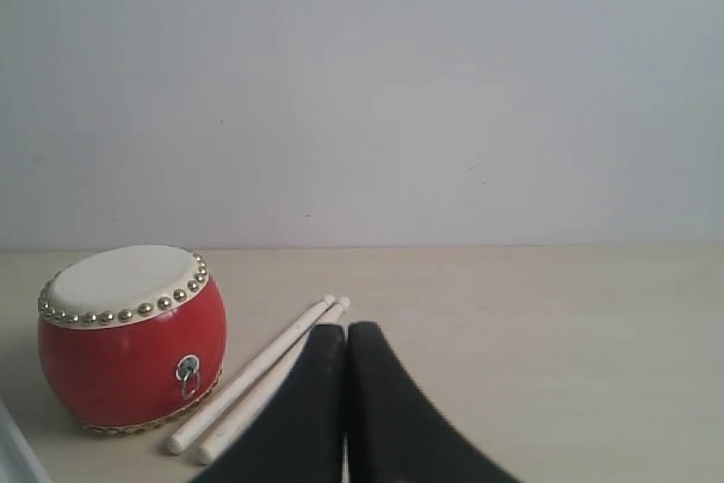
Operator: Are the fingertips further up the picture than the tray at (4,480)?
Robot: yes
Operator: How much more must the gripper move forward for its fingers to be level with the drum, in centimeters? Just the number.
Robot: 26.3
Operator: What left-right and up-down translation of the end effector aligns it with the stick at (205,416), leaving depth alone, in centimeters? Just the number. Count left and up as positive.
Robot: (10.0, -23.0)
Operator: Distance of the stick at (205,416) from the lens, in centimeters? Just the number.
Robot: 44.2
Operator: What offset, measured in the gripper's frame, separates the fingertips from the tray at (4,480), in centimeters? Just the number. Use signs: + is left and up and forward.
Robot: (22.3, -23.7, 20.7)
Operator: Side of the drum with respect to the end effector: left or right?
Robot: left
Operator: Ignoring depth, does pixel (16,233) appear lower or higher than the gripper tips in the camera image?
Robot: higher
